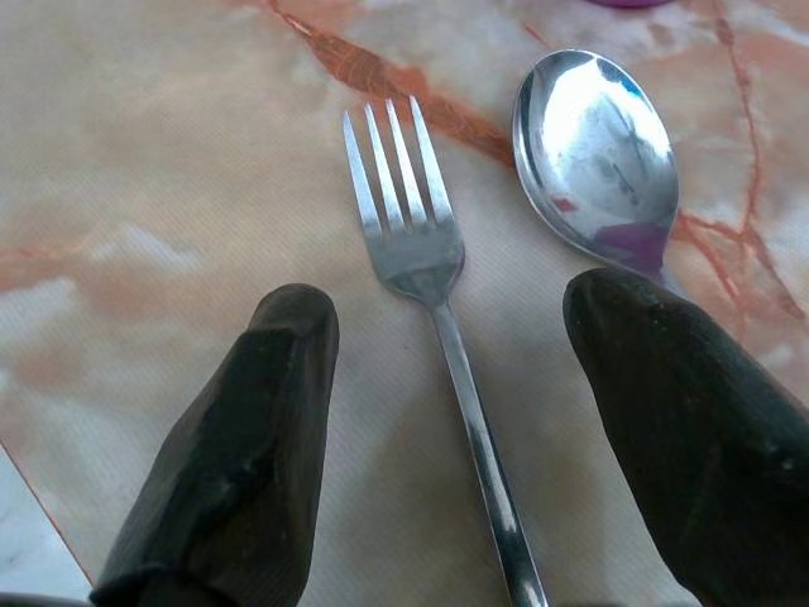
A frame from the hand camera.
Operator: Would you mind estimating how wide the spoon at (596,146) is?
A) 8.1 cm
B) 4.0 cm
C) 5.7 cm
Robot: B) 4.0 cm
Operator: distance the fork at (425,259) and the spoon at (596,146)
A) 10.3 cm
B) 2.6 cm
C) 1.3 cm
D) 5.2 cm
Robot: D) 5.2 cm
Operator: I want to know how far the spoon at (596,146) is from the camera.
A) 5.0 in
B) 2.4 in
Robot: A) 5.0 in
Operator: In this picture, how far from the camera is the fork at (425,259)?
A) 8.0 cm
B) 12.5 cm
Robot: B) 12.5 cm
